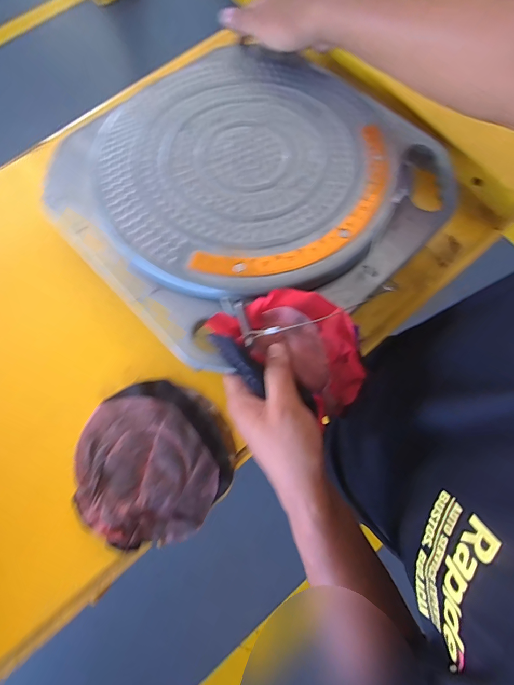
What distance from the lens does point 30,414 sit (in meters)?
0.607

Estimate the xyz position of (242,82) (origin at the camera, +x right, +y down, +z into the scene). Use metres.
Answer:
(-0.017, -0.317, 0.432)

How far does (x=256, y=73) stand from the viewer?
437mm

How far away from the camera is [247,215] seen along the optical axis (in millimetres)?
363

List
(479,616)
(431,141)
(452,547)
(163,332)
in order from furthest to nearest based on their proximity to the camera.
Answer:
(431,141), (163,332), (452,547), (479,616)

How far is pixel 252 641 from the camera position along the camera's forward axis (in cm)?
129.5

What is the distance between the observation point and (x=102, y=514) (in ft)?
1.145

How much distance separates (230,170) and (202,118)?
8.5cm

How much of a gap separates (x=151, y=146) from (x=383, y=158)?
0.845ft

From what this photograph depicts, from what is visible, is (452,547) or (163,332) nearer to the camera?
(452,547)

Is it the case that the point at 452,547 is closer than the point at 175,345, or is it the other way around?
the point at 452,547

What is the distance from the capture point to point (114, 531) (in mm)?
345

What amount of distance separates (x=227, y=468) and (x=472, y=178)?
1.538ft

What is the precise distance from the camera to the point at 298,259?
0.345m

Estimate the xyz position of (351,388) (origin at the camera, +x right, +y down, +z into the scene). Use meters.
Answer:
(0.087, 0.043, 0.328)

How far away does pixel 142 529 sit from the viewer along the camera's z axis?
0.350 metres

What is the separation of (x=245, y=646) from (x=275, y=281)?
59.20 inches

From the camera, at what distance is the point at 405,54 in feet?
1.145

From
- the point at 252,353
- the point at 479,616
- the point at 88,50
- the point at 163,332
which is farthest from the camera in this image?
the point at 88,50

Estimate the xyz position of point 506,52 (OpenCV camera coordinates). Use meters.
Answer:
(0.216, -0.251, 0.306)

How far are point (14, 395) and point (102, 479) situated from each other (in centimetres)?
34.5

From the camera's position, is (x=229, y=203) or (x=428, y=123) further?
(x=428, y=123)

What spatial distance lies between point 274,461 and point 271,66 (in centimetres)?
46.7
